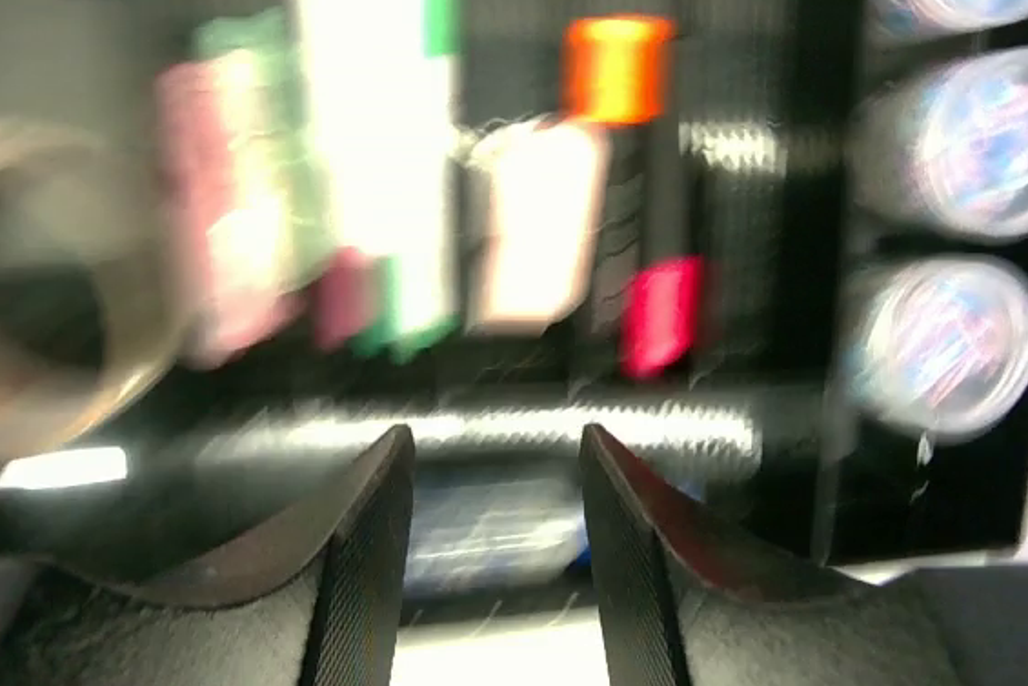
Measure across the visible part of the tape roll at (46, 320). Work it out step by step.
Real size ≈ 8.9 cm
Endpoints: (46, 126), (46, 450)
Apparent size = 450 - 126 = 324 px
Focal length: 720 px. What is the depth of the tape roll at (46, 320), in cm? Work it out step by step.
Distance from the camera = focal length × real size / apparent size = 720 × 8.9 / 324 = 19.8 cm
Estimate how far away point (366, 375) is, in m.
0.257
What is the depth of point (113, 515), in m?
0.252
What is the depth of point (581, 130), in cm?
21.7
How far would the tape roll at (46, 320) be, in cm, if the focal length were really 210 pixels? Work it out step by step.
Distance from the camera = focal length × real size / apparent size = 210 × 8.9 / 324 = 5.8 cm
